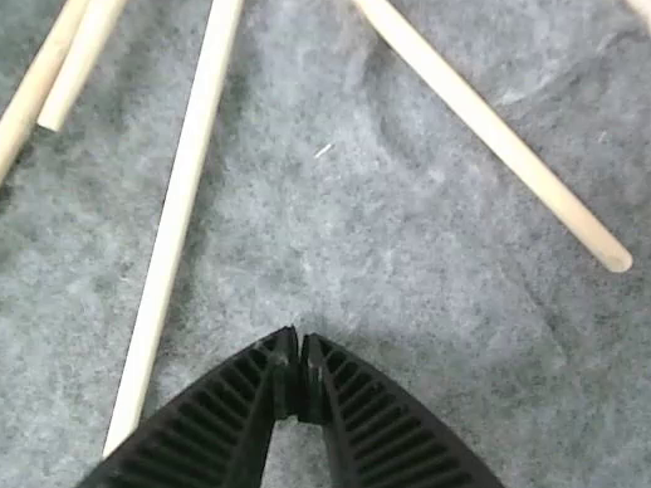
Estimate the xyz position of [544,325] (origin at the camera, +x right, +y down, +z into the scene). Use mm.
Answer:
(52, 19, 132)

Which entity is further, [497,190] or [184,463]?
[497,190]

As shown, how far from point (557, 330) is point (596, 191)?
0.033 meters

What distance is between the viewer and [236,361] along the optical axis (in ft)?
0.367

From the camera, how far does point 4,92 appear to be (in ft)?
0.402

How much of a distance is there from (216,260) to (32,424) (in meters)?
0.055

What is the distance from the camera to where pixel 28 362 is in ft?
0.417

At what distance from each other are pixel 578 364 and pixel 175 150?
0.346 ft

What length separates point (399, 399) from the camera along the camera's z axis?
10.2cm

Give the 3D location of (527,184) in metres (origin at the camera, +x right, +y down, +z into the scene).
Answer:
(0.046, -0.014, 0.128)

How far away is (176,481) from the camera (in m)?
0.085

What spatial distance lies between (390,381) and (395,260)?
3.1 centimetres

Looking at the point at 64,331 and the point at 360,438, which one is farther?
the point at 64,331

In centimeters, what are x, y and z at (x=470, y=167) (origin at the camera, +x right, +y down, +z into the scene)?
(3.3, -1.7, 12.8)

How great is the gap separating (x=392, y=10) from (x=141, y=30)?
0.176ft

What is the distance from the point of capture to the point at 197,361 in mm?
129

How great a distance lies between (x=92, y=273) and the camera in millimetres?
126

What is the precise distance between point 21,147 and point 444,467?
0.347ft

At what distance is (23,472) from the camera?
129mm

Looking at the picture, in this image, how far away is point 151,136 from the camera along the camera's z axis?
0.409 feet
